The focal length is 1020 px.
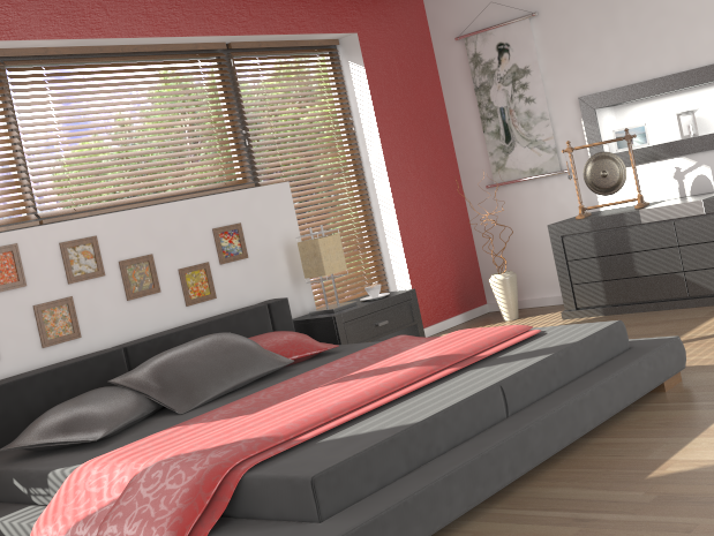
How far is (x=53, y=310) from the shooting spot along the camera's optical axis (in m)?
4.89

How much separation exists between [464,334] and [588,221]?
213cm

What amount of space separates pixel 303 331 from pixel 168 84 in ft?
5.30

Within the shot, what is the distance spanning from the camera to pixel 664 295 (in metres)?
5.92

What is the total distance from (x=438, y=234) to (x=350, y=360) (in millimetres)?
2880

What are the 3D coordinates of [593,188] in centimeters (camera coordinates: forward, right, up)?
(632, 148, 50)

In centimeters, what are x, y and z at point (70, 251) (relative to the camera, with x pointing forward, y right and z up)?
(498, -135, 8)

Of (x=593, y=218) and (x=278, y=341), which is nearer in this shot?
(x=278, y=341)

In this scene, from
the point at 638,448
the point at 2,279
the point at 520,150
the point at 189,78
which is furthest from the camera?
the point at 520,150

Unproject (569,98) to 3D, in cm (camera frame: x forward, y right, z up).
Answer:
(671, 142, 113)

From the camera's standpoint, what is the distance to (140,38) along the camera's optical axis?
18.2ft

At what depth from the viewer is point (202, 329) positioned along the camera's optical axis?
207 inches

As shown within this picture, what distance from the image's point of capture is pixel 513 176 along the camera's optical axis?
23.3 feet

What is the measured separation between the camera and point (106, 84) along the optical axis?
5.55 metres

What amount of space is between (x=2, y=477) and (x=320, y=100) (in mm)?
3577

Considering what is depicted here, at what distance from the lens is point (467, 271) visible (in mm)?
7374

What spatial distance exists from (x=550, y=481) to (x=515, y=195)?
4053mm

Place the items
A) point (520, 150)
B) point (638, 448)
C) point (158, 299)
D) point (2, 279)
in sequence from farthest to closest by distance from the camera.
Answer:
point (520, 150)
point (158, 299)
point (2, 279)
point (638, 448)

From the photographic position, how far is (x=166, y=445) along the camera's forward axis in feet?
11.7

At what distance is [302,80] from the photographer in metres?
6.71

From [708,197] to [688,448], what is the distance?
2773 mm

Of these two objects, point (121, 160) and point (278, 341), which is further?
point (121, 160)

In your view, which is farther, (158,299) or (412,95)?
(412,95)
